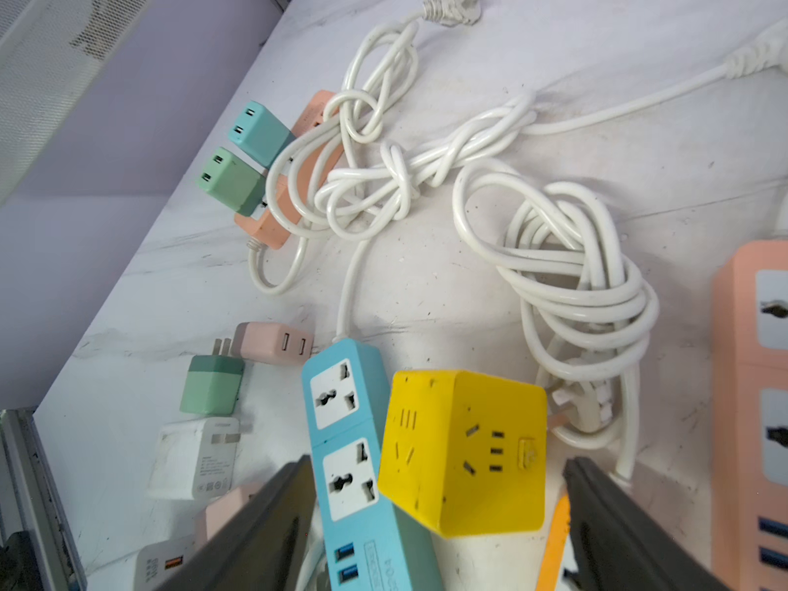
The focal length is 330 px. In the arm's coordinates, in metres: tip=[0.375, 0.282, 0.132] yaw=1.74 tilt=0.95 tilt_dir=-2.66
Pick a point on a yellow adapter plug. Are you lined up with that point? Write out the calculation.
Yellow adapter plug: pixel (467, 423)
Spot straight below the gripper: (482, 469)
Offset right in the picture ≈ -0.003 m
Offset up in the picture ≈ 0.017 m
Picture right, in the arm's axes = (cos(yaw), sin(yaw)) = (cos(1.74), sin(1.74)) = (-0.168, 0.986)
Picture up, in the arm's axes = (-sin(yaw), cos(yaw)) = (-0.986, -0.168)
Move = offset right * picture right + offset up * picture up = -0.003 * (-0.168, 0.986) + 0.017 * (-0.986, -0.168) = (-0.016, -0.006) m
Target = tip + move = (0.375, 0.282) + (-0.016, -0.006) = (0.359, 0.276) m
Distance to move = sqrt((-0.016)^2 + (-0.006)^2) = 0.017 m
Lined up (within 0.02 m)? 0.017 < 0.02, so yes
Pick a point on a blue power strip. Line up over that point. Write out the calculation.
Blue power strip: pixel (378, 546)
Spot straight below the gripper: (482, 469)
Offset right in the picture ≈ -0.069 m
Offset up in the picture ≈ -0.038 m
Picture right, in the arm's axes = (cos(yaw), sin(yaw)) = (cos(1.74), sin(1.74)) = (-0.168, 0.986)
Picture up, in the arm's axes = (-sin(yaw), cos(yaw)) = (-0.986, -0.168)
Move = offset right * picture right + offset up * picture up = -0.069 * (-0.168, 0.986) + (-0.038) * (-0.986, -0.168) = (0.049, -0.062) m
Target = tip + move = (0.375, 0.282) + (0.049, -0.062) = (0.424, 0.220) m
Distance to move = sqrt(0.049^2 + (-0.062)^2) = 0.079 m
Lined up to begin with (within 0.02 m)? 0.079 >= 0.02, so no
